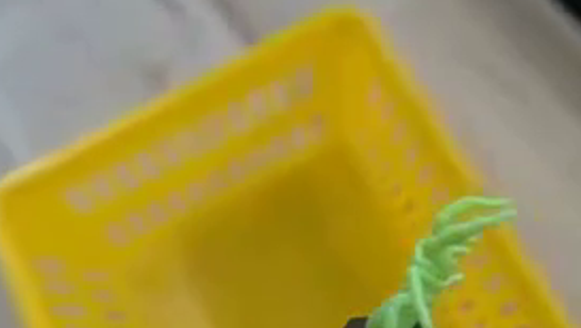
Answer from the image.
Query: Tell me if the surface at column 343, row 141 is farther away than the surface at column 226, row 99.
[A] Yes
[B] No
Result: [A] Yes
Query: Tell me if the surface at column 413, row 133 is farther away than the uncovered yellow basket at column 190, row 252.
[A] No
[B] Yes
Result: [A] No
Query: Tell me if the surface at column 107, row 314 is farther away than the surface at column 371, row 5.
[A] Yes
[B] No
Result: [B] No
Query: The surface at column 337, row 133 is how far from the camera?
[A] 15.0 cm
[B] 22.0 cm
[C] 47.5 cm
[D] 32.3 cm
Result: [B] 22.0 cm
